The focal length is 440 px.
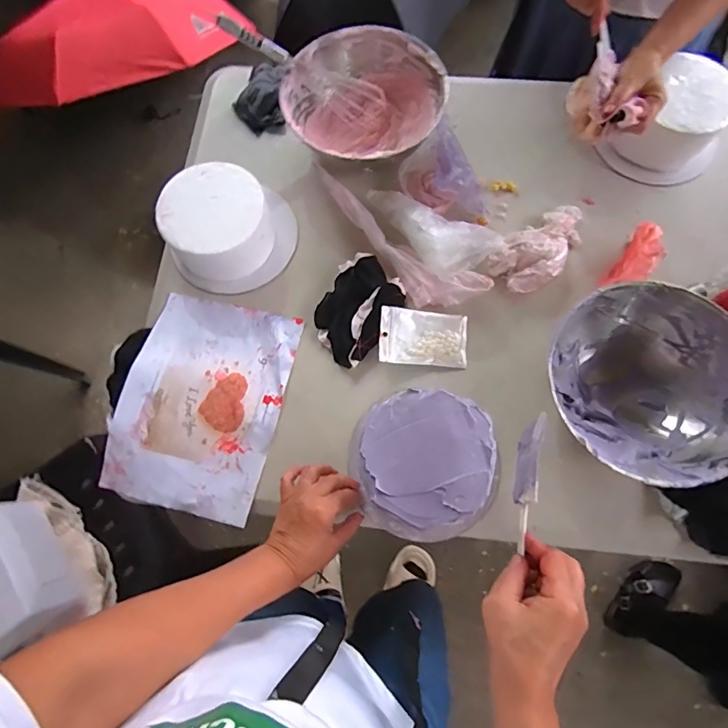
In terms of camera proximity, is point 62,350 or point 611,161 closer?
point 611,161

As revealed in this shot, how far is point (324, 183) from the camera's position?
0.720 meters

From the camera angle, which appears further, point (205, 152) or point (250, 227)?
point (205, 152)

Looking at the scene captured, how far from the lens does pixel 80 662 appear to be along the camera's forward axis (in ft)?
1.009

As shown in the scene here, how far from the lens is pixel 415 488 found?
1.642 ft

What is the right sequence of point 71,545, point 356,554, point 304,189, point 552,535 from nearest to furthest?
point 552,535
point 304,189
point 71,545
point 356,554

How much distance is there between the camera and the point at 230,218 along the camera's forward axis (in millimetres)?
634

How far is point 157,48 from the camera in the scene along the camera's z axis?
142.3 centimetres

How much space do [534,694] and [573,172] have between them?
28.30 inches

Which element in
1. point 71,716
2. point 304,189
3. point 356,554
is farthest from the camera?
point 356,554

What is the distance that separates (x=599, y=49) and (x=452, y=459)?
557 millimetres

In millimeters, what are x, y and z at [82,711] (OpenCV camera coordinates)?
(-183, 227, 290)

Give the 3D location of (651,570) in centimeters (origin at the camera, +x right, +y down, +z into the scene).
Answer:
(79.4, 56.9, 122.9)

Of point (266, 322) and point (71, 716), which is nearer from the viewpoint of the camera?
point (71, 716)

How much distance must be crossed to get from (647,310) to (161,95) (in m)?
1.667

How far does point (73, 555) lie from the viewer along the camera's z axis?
2.849ft

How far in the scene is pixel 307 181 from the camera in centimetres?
72.5

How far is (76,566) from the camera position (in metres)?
0.857

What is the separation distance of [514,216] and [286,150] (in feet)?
1.315

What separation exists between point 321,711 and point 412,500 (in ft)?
0.697

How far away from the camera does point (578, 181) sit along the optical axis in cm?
72.7

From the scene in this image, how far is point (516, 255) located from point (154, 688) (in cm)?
63.1

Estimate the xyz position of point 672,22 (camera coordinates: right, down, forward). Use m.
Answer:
(0.404, -0.447, 0.583)
